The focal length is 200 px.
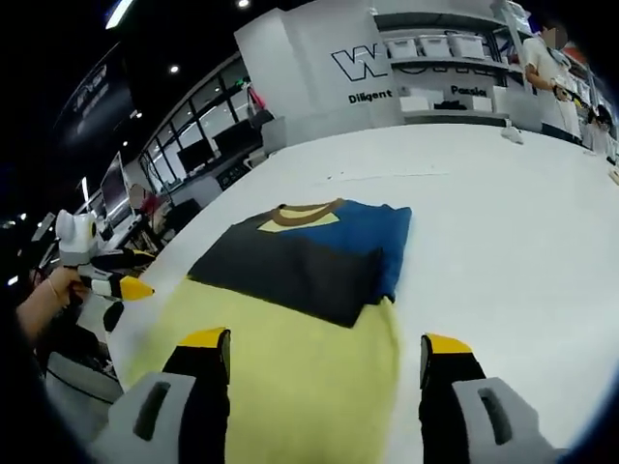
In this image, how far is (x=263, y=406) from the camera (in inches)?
4.93

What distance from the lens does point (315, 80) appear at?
6.380 ft

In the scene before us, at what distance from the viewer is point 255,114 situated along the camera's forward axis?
2.097 meters

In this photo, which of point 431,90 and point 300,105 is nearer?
point 431,90

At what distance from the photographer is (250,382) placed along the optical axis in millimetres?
146

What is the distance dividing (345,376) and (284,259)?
0.551 ft

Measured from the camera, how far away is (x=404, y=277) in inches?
7.56

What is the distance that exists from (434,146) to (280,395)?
0.631 meters

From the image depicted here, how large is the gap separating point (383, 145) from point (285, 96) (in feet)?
7.000

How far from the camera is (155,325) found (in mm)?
237

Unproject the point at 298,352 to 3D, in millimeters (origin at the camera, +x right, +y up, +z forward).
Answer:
(-20, -98, 162)

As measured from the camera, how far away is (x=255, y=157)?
7.030 feet

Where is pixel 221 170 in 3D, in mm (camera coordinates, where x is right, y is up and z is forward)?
(-1084, 785, 1952)

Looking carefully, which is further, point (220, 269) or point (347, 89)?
point (347, 89)

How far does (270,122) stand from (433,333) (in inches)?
95.92

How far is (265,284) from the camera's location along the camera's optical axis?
240mm

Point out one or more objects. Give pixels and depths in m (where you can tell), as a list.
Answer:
- broad white table (503, 222)
- garment (309, 253): 0.257 m
- yellow sheet (280, 362): 0.157 m

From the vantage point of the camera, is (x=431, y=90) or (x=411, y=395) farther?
(x=431, y=90)
